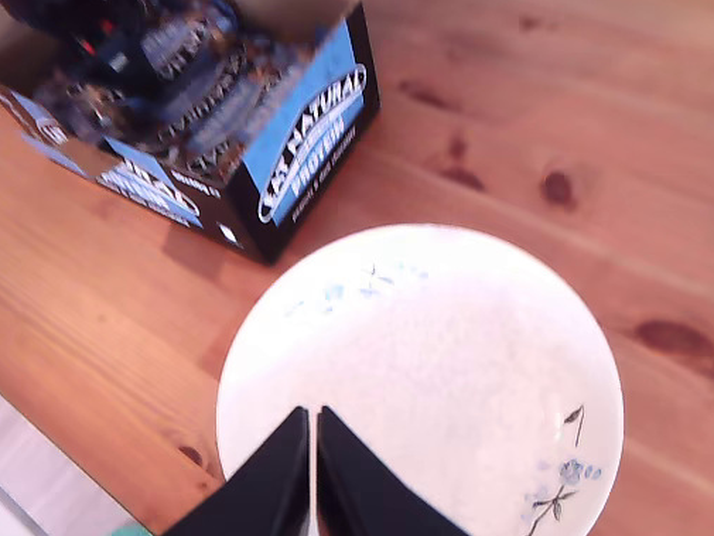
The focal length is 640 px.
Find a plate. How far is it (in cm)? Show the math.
Pixel: (434, 374)
Edge pixels: (242, 324), (622, 430)
Span in pixels = sqrt((622 - 242)^2 + (430 - 324)^2) = 395 px
Real span ≈ 19.2 cm
Distance = focal length * real span / span in pixels = 640 * 19.2 / 395 = 31.1 cm
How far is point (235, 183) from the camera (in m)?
0.340
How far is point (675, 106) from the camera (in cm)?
39.2
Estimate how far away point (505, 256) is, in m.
0.337
